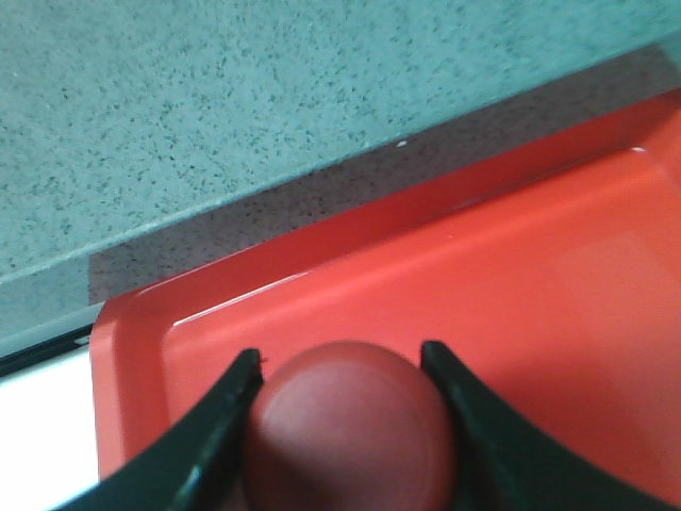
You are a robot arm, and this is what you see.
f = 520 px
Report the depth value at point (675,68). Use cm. 22.8 centimetres.
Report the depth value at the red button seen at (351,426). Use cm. 8.2 centimetres.
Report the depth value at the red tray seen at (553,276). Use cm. 26.4 centimetres.
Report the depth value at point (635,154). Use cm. 28.2 centimetres.
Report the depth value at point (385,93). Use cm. 22.2 centimetres.
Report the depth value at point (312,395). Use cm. 8.6 centimetres.
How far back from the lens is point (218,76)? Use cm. 24.6 centimetres.
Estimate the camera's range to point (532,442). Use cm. 7.4 centimetres.
